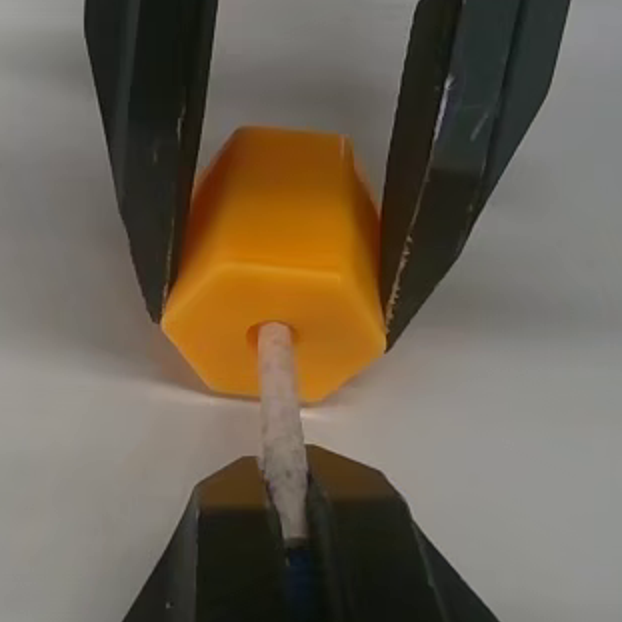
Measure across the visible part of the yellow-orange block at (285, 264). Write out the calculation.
Actual size ≈ 2.7 cm
Edges: (182, 255), (375, 272)
Size in the image = sqrt((375 - 182)^2 + (272 - 255)^2) = 194 px
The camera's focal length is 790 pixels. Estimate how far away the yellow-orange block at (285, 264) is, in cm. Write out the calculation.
Depth = focal length * actual size / size in the image = 790 * 2.7 / 194 = 11.0 cm
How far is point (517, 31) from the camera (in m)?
0.09
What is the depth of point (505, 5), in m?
0.09
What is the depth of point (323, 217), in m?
0.11
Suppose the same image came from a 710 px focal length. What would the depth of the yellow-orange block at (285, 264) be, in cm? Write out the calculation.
Depth = focal length * actual size / size in the image = 710 * 2.7 / 194 = 9.9 cm
